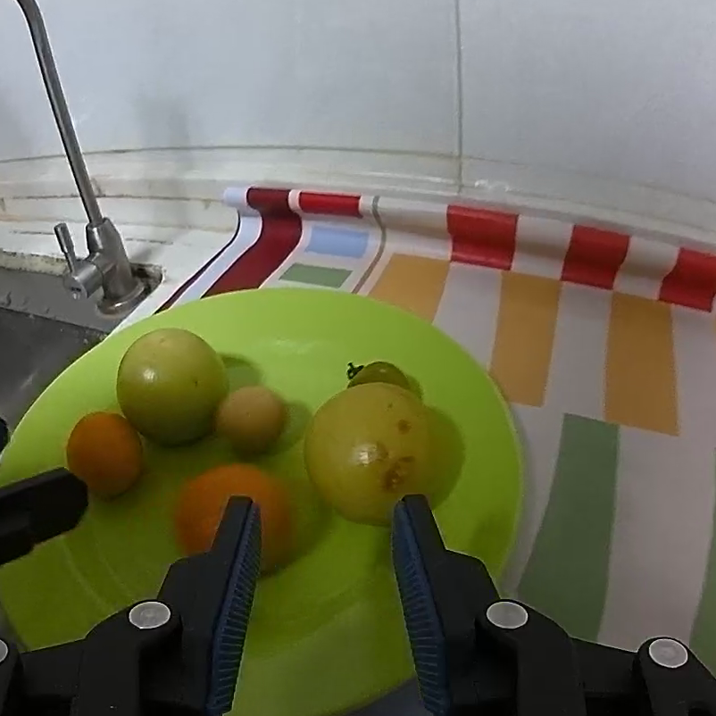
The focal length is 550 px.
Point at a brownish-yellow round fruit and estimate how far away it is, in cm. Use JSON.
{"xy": [370, 440], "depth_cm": 17.2}
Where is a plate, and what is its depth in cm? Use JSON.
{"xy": [325, 649], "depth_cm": 15.2}
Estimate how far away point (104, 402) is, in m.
0.25
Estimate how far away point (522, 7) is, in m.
0.23
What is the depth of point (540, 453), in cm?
21.6
